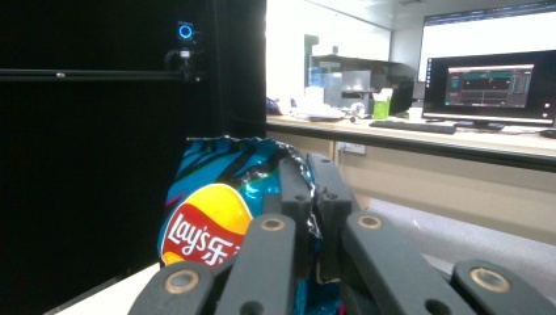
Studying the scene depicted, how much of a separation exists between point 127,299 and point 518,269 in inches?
75.31

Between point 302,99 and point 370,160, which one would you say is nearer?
point 370,160

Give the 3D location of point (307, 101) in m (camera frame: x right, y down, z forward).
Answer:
(0.255, -0.489, 2.415)

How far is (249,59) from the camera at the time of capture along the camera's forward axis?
4.548 ft

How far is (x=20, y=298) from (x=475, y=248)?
7.456 ft

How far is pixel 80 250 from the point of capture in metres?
1.198

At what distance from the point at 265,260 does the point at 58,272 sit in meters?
1.475

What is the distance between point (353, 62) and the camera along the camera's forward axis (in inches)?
161.10

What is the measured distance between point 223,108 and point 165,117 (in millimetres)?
293

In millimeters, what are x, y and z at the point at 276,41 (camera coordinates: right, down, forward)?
(-16, -1363, 3278)

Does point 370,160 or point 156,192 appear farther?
point 370,160

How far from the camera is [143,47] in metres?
1.259

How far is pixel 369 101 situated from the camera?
79.81 inches

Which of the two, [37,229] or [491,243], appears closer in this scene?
[37,229]

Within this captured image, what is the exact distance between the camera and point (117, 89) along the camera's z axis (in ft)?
3.930

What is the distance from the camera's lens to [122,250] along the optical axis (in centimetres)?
134.6

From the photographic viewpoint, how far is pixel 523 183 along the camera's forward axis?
1.206 meters
